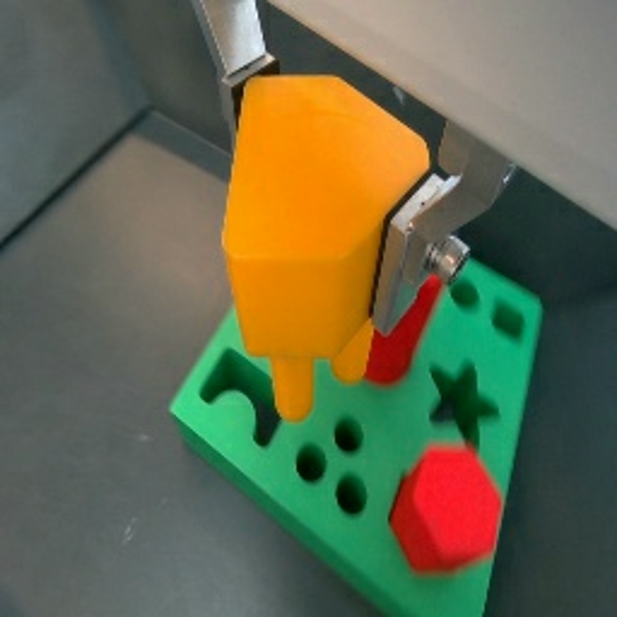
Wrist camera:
> How far is the spot at (254, 102) from me, looking through this camera in cm? No need to be exact. Number only.
12
> Order the spot at (83, 172) and the spot at (234, 22) by distance to the camera: which is closest?
spot at (234, 22)
> Please tell me the depth of the spot at (514, 71) as seen from the camera. Use cm. No need to be exact. Number only.
6
> Please give distance of the spot at (15, 194) from the spot at (83, 172). Use cm. No need to be exact. Number only.
7
> Compute the depth of the spot at (594, 372) in camera coordinates. Use cm. No need to be exact. Number only.
30
> Give the depth of the spot at (15, 194) relative to the camera. Use cm. No need to be exact. Number only.
40
> Guess how far the spot at (389, 379) is from the lens. Use cm. No need to be exact. Number only.
29
> Between the spot at (254, 102) and the spot at (234, 22), what's the distance in cm? No need to be exact. Number only.
3
